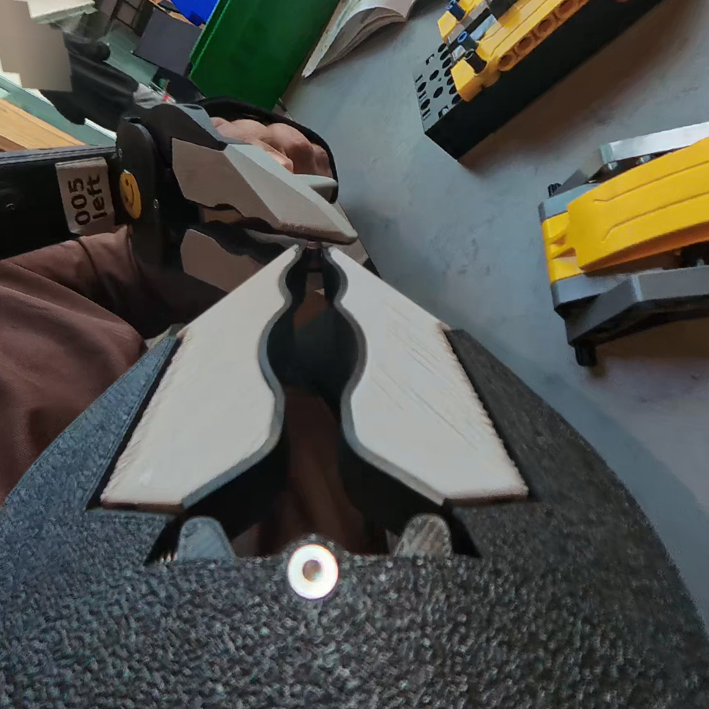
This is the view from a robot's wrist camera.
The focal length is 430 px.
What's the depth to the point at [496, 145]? 19.4cm
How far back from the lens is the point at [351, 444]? 7.5cm
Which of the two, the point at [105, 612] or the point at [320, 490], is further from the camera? the point at [320, 490]
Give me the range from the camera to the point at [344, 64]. 37.0cm
